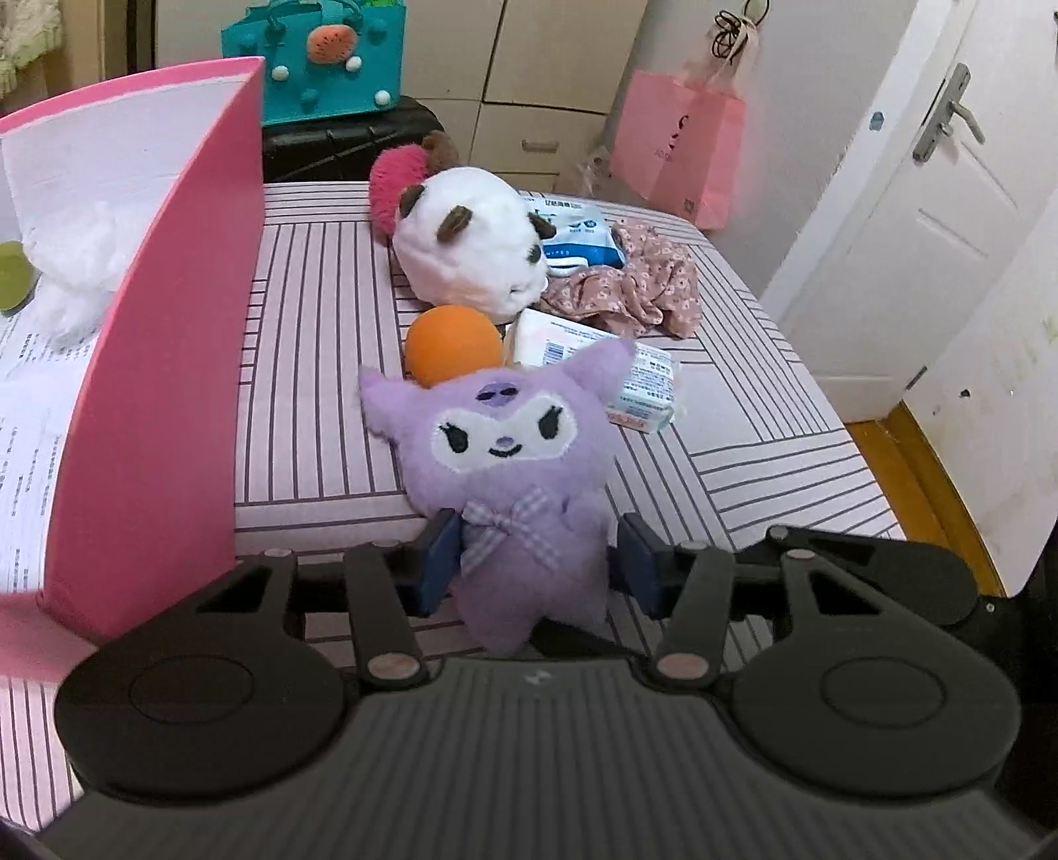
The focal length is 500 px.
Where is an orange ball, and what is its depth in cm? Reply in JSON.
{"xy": [449, 341], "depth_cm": 19.5}
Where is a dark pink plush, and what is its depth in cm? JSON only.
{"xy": [398, 169], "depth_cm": 25.3}
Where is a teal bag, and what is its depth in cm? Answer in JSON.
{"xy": [332, 55], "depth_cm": 56.7}
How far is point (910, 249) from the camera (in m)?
0.764
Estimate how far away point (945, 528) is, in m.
1.185
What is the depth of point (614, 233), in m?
0.309
